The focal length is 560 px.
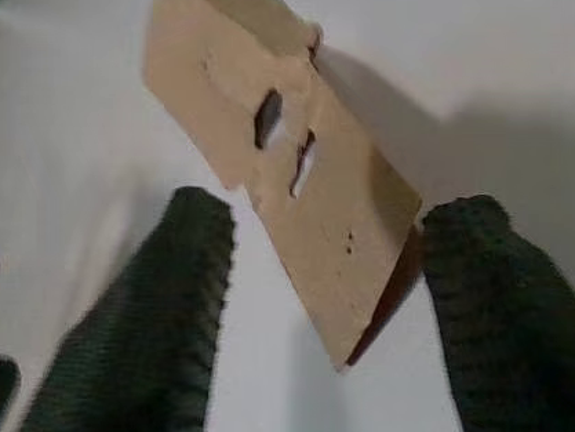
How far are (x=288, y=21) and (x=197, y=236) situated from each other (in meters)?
0.12

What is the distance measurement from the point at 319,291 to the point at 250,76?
0.08 m

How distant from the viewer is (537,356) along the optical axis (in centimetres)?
6.5

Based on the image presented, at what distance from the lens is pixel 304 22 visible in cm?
17.3

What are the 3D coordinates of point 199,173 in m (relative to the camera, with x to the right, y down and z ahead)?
(-0.032, -0.016, 0.208)

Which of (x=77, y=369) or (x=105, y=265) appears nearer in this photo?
(x=77, y=369)

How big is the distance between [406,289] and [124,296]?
0.06 m

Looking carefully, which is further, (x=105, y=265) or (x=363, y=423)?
(x=105, y=265)

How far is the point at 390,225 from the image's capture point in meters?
0.12

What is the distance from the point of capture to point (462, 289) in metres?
0.09

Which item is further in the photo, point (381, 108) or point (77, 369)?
point (381, 108)

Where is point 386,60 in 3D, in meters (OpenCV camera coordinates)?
(0.025, -0.039, 0.137)

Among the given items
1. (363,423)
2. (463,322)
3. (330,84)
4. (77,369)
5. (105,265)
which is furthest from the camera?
(105,265)

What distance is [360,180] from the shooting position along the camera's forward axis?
0.13 metres

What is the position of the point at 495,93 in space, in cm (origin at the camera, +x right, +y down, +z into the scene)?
(4.2, -2.5, 11.1)

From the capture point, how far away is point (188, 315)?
6.9 centimetres

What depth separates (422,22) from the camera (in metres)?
0.13

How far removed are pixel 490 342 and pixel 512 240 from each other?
0.02m

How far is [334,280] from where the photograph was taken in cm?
13.5

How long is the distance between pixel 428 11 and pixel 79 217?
24.6cm

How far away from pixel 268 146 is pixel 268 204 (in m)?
0.02

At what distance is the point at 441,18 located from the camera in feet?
0.41

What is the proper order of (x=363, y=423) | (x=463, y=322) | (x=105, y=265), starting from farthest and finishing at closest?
(x=105, y=265) > (x=363, y=423) > (x=463, y=322)
